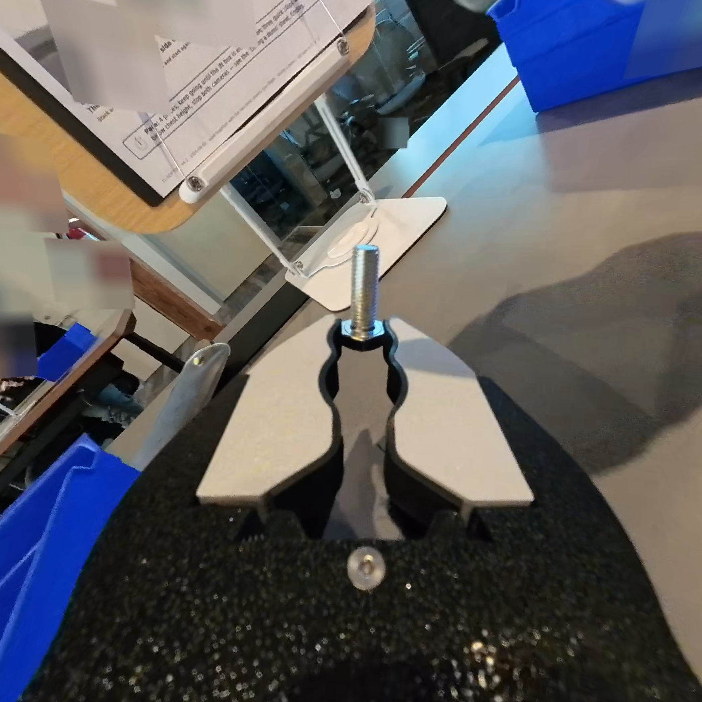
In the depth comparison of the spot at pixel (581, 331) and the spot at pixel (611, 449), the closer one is the spot at pixel (611, 449).
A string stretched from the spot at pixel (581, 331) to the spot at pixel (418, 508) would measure 141 mm.
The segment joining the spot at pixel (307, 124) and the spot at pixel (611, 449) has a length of 3867 mm.
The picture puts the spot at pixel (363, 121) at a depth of 3090 mm.
